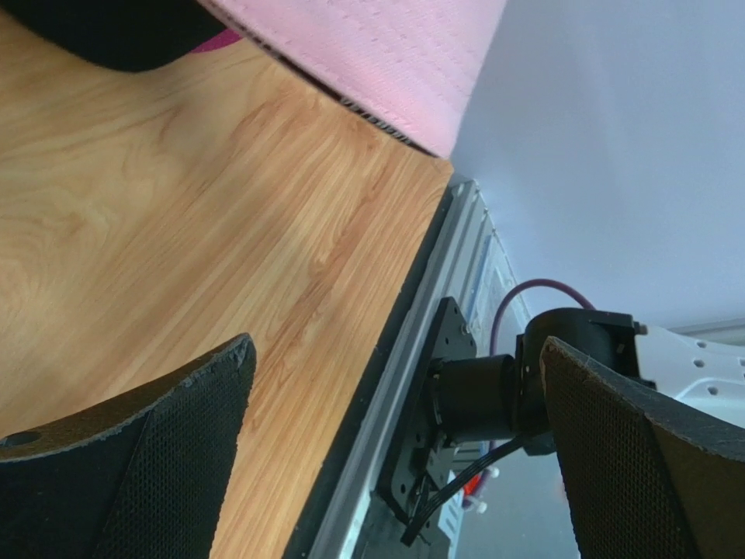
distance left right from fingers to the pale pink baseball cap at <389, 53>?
left: 0.002 m
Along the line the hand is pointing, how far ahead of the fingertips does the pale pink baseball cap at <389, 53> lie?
0.049 m
